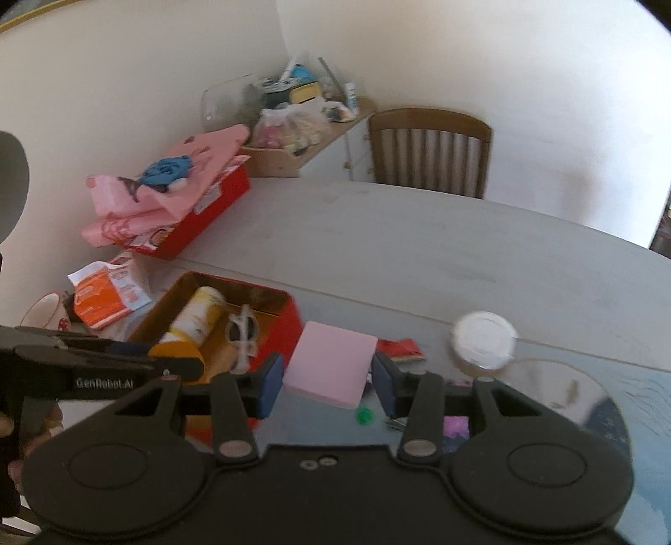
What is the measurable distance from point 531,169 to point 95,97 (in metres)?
1.384

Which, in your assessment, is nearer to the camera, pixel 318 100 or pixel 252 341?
pixel 252 341

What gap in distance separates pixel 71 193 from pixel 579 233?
3.342 ft

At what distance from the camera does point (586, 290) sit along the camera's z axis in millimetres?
341

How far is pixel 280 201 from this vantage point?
0.636 metres

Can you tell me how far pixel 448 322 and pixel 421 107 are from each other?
97.5cm

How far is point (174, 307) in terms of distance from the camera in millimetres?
396

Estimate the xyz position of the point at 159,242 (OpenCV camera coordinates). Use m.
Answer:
(-0.262, -0.068, 0.427)

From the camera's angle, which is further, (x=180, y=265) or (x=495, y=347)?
(x=180, y=265)

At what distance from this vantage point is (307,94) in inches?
34.94

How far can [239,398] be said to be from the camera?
3.08 inches

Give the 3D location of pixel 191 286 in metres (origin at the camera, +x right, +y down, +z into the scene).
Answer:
(-0.198, 0.001, 0.415)

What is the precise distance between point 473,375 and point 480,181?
925mm

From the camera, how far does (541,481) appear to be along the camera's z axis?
3.9 cm

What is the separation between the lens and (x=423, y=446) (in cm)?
5.7

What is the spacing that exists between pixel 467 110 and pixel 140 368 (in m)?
1.194

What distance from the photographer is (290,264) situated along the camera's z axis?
480mm

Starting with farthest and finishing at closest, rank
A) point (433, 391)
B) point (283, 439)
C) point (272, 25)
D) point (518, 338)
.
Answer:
point (272, 25) > point (518, 338) > point (283, 439) > point (433, 391)

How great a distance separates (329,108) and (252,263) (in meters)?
0.692

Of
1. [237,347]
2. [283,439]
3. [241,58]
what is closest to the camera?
[283,439]

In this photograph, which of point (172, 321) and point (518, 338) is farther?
point (172, 321)

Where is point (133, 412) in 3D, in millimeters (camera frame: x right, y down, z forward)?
(-54, 34, 68)

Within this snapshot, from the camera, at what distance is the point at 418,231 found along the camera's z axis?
1.599 ft
